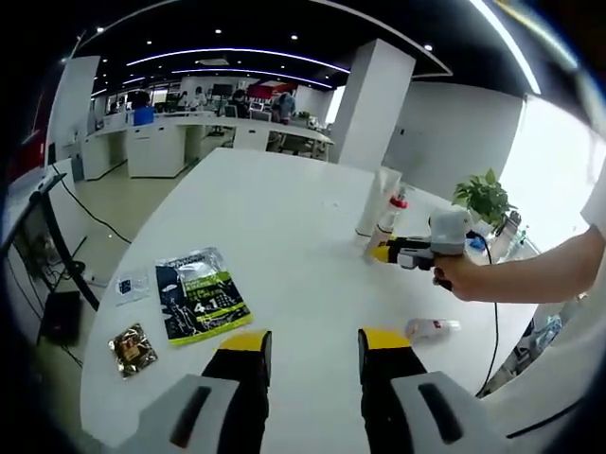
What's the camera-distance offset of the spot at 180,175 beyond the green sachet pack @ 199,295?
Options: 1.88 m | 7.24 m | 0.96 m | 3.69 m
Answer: 1.88 m
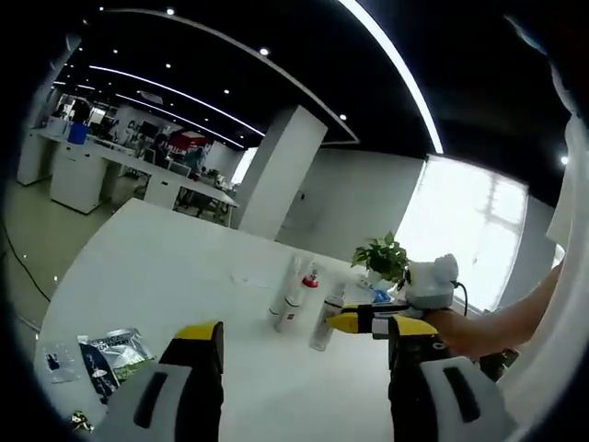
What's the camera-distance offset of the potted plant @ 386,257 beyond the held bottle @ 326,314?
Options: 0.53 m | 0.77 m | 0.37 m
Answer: 0.77 m
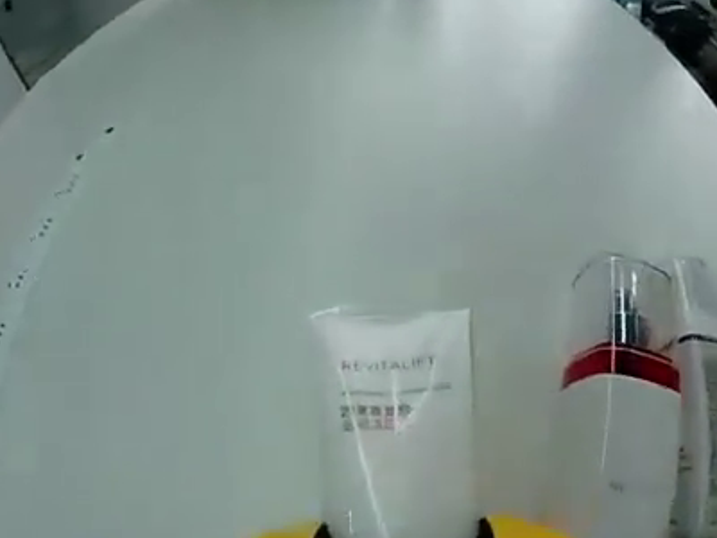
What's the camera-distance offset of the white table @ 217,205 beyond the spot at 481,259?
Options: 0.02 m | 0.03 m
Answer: 0.03 m
